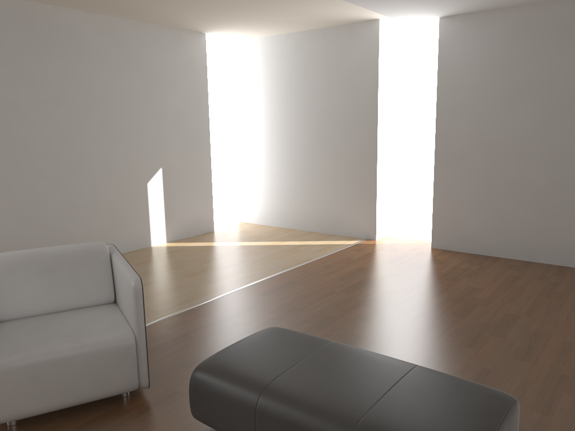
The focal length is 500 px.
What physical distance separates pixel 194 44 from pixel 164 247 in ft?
8.43

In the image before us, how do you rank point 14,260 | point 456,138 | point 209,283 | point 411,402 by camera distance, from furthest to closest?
point 456,138
point 209,283
point 14,260
point 411,402

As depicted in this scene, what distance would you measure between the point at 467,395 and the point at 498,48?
13.4 ft

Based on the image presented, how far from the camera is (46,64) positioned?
4.81 metres

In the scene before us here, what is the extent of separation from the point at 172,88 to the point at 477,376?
187 inches

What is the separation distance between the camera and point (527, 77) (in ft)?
15.9

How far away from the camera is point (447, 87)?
17.5 feet

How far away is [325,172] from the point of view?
253 inches

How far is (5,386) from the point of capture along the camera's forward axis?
227 cm

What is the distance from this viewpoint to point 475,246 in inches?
213

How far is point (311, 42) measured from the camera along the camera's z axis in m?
6.27

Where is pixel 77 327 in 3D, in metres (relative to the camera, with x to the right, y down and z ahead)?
(-1.10, 0.59, 2.61)

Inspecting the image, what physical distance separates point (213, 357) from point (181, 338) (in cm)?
110

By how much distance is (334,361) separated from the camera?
2249 mm

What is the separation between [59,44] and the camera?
4.90 metres

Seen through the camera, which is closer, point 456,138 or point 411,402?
point 411,402

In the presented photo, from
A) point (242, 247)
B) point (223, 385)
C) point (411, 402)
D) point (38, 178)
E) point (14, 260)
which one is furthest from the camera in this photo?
point (242, 247)

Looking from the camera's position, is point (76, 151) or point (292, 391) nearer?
point (292, 391)

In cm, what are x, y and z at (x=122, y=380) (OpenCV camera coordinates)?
(-84, 84, 252)

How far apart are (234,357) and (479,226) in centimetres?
384

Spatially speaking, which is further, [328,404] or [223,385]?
[223,385]

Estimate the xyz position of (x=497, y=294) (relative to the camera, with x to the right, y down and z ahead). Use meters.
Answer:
(1.73, 0.66, 4.12)

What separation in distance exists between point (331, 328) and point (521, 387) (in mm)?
1269
